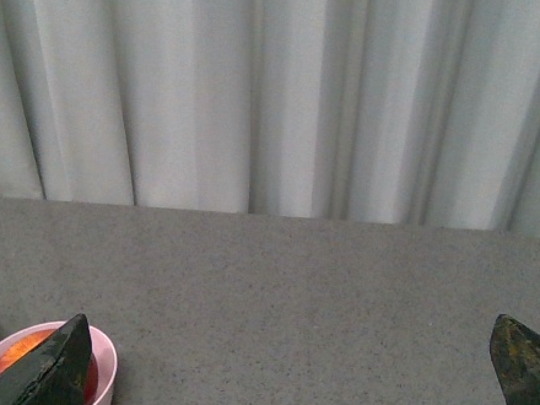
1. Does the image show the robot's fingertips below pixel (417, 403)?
No.
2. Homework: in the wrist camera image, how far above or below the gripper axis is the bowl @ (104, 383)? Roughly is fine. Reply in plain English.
10 in down.
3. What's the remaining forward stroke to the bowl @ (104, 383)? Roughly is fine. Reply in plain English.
8 in from the fingertips.
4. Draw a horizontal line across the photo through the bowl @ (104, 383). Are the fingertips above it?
Yes.
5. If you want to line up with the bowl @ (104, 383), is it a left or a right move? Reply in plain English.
Hmm, left.
